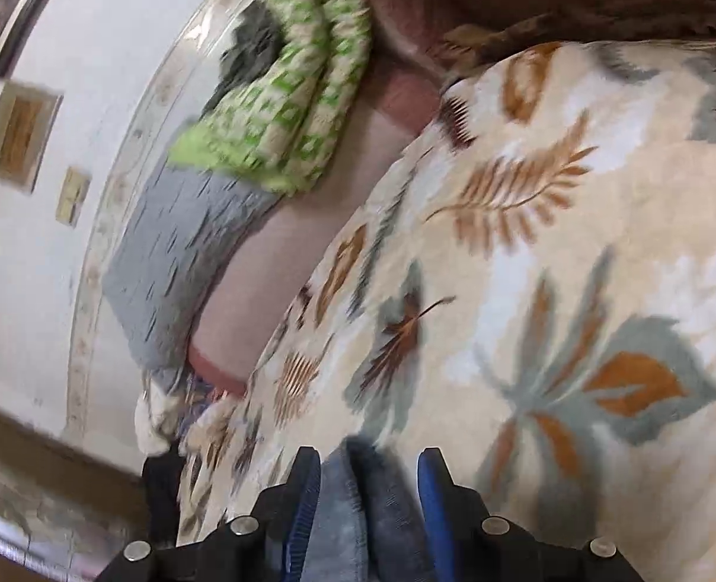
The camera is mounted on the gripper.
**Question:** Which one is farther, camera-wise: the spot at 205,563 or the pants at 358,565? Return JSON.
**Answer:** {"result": "pants at 358,565"}

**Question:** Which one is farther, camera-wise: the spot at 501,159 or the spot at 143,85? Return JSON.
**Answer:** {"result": "spot at 143,85"}

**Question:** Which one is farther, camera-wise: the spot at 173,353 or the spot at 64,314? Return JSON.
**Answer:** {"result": "spot at 64,314"}

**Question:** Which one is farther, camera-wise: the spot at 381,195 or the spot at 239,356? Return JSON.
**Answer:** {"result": "spot at 239,356"}

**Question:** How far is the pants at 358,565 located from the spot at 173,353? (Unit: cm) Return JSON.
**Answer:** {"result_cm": 76.9}

